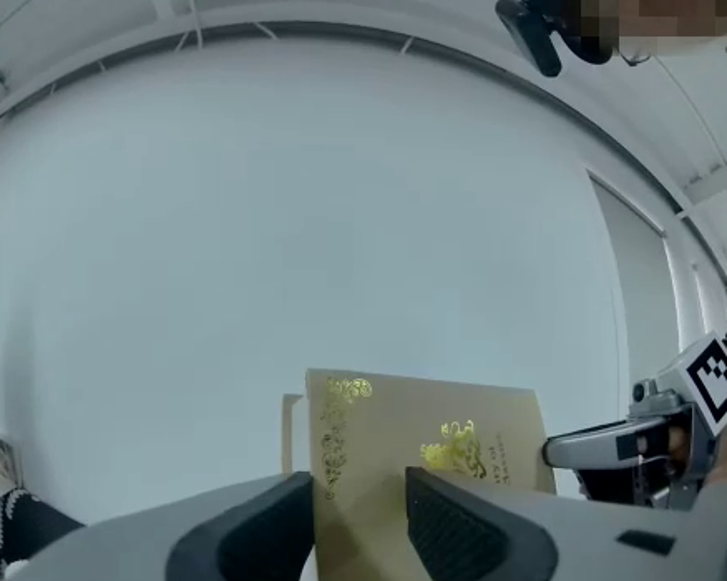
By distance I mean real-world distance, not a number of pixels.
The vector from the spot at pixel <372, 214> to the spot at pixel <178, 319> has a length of 643 millimetres.
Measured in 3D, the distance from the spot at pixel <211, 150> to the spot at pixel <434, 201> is 803 millimetres.
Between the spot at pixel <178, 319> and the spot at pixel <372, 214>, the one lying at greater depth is the spot at pixel <372, 214>.
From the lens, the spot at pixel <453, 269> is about 821 millimetres away.
